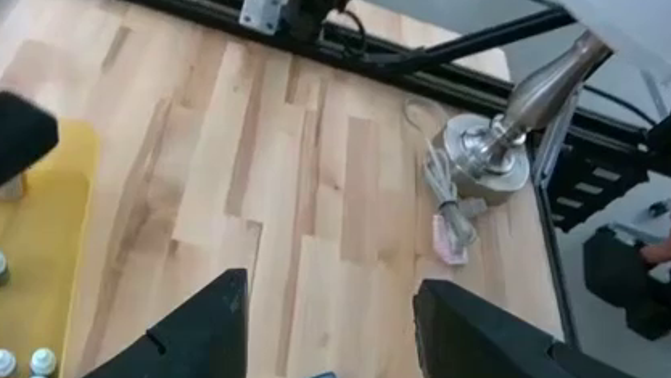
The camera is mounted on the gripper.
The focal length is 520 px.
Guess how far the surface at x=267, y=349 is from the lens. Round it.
approximately 47 centimeters

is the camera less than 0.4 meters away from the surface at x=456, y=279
nope

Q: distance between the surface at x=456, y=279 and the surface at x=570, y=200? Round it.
approximately 42 centimeters

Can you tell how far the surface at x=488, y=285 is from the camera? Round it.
approximately 61 centimeters

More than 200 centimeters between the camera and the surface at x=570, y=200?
nope

